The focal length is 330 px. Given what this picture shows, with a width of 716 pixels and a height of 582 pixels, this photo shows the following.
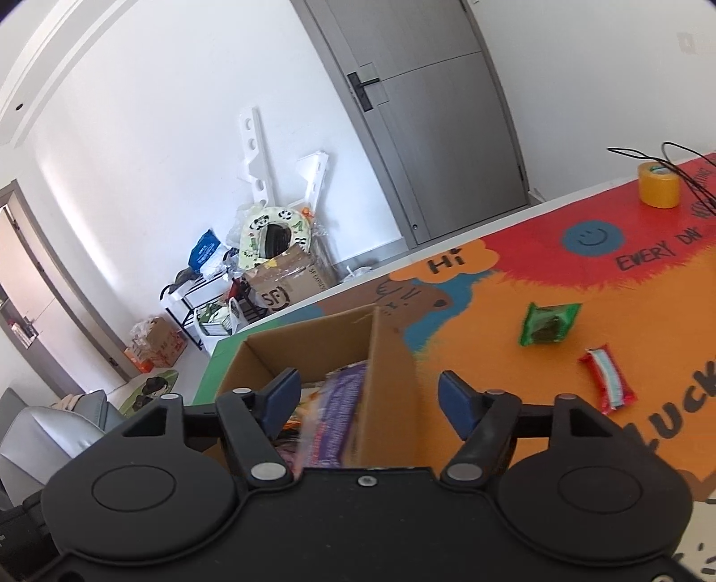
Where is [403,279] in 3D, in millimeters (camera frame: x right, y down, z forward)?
(53, -24, 492)

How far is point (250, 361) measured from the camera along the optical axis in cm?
33.0

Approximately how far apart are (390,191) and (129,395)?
2507mm

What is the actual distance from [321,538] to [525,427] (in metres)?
0.068

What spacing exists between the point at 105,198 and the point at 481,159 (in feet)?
8.130

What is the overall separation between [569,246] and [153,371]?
2837 mm

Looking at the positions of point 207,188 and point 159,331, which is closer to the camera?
point 207,188

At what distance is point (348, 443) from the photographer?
0.209m

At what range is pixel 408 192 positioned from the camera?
1.869m

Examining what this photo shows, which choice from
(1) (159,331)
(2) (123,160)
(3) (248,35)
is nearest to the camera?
(3) (248,35)

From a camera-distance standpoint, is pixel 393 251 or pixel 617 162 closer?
pixel 617 162

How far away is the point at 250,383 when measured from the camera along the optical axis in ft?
1.044

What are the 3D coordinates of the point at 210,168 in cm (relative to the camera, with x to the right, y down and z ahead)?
(-92.3, -74.6, 171.1)

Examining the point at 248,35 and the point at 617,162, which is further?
the point at 248,35

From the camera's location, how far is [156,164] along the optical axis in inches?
65.09

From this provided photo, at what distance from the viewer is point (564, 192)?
1406mm

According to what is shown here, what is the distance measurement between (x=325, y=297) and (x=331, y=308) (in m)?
0.045

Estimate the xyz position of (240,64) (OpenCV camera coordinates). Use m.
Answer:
(-0.692, -1.253, 1.396)

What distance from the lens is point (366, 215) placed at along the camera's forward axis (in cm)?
193.4

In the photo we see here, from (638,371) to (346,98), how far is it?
5.824ft

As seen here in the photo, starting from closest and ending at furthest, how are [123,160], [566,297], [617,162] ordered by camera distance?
[566,297], [617,162], [123,160]

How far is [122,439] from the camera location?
0.181 ft

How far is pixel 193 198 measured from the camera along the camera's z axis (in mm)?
1799
